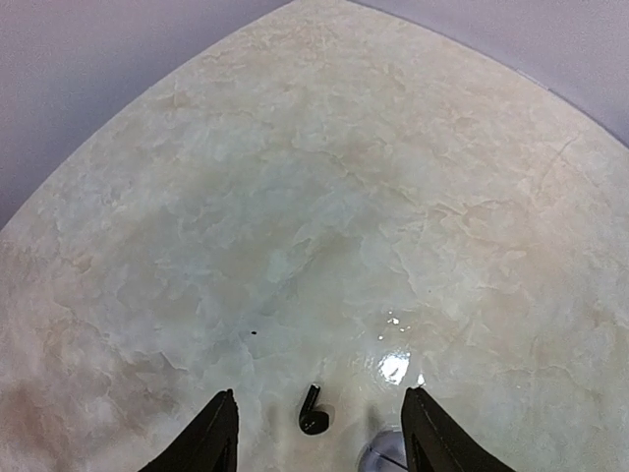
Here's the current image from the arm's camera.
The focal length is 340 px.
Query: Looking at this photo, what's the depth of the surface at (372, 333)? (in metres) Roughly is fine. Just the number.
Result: 0.21
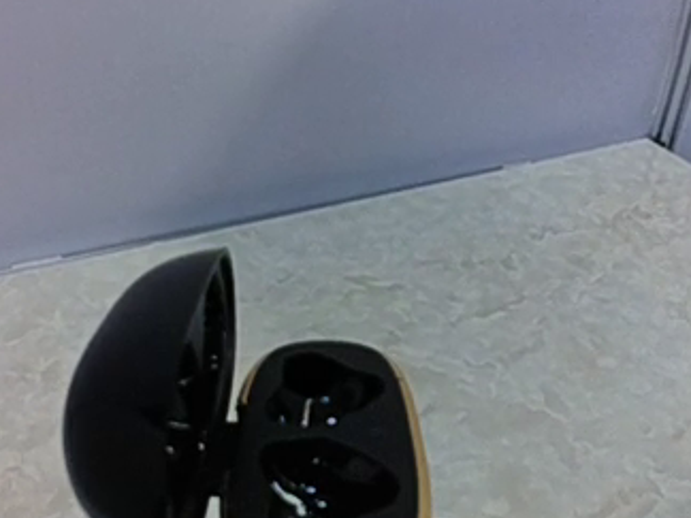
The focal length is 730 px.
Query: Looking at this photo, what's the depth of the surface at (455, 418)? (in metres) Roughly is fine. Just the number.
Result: 0.47
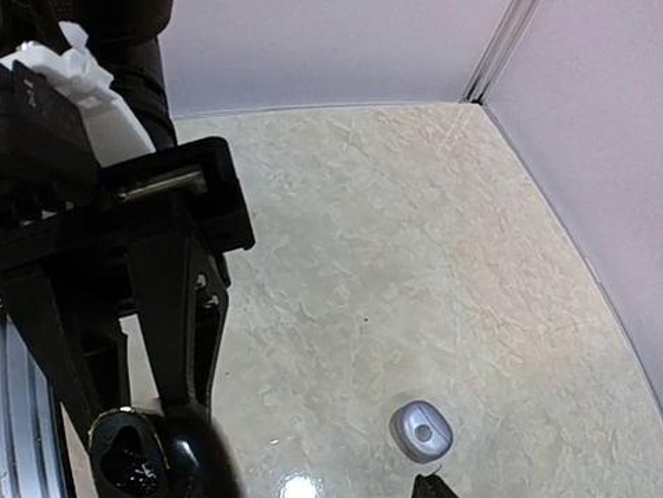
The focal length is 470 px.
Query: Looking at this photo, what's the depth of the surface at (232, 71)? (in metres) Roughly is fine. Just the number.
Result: 0.64
